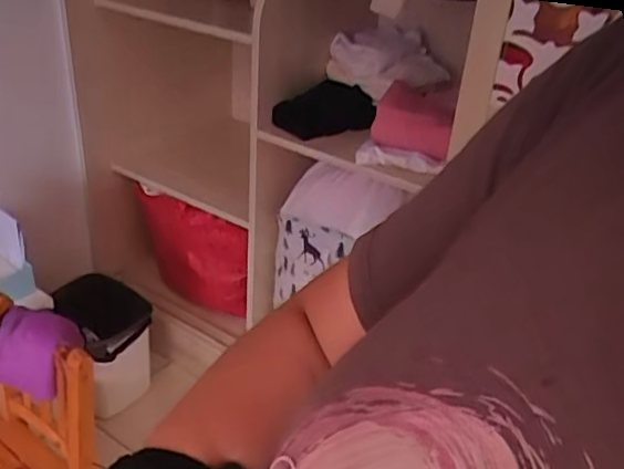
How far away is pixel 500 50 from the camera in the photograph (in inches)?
35.70

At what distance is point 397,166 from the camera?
1160 millimetres

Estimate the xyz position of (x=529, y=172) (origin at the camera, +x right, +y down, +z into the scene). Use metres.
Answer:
(0.083, -0.024, 0.241)

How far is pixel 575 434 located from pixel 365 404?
0.066 metres

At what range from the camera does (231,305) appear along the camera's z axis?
157.8 centimetres

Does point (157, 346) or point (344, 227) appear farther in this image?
point (157, 346)

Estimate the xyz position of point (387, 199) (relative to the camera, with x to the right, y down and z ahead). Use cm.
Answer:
(15.3, -7.0, 127.3)

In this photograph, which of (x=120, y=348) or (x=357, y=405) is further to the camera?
(x=120, y=348)

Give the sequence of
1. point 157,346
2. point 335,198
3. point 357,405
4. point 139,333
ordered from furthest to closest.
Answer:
point 157,346 → point 139,333 → point 335,198 → point 357,405

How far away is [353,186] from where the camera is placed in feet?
4.183

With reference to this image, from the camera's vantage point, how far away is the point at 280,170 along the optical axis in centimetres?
132.2

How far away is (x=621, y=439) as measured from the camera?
0.163 m

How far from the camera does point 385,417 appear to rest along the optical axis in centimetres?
20.3

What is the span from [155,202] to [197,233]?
0.400 ft

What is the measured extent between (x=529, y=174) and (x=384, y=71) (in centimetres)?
109.8

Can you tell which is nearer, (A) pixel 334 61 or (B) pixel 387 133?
(B) pixel 387 133

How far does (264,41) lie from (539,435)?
107.5 centimetres

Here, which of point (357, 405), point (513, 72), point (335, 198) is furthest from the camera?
point (335, 198)

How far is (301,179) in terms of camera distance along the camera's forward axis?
1318 mm

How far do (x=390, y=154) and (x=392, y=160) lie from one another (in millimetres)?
13

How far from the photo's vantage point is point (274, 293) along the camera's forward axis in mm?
1553

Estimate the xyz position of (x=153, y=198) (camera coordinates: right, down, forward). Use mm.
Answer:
(-365, -83, 1453)

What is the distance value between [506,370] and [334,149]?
3.505 feet
